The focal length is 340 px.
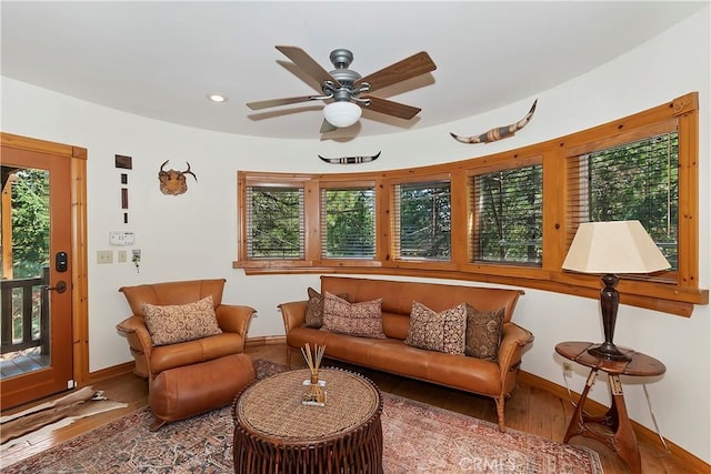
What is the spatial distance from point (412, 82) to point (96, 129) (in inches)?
121

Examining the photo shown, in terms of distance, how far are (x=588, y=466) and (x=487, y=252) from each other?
6.34ft

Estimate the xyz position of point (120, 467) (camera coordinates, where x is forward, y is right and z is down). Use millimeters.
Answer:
(2033, -1407, 1384)

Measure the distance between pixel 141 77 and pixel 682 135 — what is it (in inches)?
150

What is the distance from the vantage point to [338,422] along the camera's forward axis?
1.76 m

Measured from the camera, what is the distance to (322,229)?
4.48 m

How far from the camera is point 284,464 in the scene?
160 centimetres

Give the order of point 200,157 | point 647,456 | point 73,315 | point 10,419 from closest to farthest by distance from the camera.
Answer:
point 647,456
point 10,419
point 73,315
point 200,157

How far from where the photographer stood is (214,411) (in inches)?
105

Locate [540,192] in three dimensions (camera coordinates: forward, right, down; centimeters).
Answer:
(309, 168, -40)

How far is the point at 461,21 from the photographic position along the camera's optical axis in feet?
6.66

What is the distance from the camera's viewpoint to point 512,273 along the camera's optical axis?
3244mm

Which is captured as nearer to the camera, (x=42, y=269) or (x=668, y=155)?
(x=668, y=155)

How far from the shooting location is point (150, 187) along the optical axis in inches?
146

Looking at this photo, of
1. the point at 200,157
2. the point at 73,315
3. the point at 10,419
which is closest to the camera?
the point at 10,419

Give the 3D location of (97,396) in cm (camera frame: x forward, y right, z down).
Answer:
(293, -223, 138)

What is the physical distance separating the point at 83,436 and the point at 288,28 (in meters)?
3.04

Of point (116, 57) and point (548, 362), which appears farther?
point (548, 362)

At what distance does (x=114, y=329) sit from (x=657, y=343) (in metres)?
4.60

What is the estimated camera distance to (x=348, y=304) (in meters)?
3.50

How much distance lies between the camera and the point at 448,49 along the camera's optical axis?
2.33m

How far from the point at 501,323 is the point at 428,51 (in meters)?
2.13

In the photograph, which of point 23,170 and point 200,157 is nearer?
point 23,170
